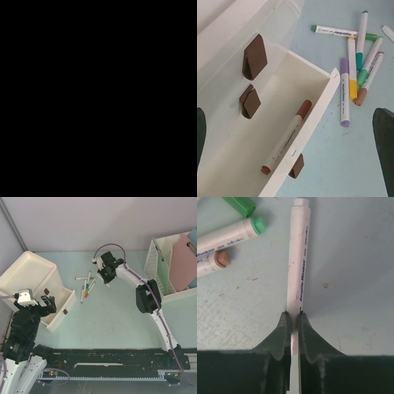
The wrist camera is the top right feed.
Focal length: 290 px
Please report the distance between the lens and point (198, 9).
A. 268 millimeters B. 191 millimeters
B

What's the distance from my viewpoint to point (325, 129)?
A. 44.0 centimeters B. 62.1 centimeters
A

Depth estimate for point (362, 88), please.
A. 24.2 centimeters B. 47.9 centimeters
B

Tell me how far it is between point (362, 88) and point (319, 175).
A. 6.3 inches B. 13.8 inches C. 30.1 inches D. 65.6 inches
A

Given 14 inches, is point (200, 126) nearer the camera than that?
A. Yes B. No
A

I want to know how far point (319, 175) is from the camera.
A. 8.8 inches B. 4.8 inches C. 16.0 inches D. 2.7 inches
C

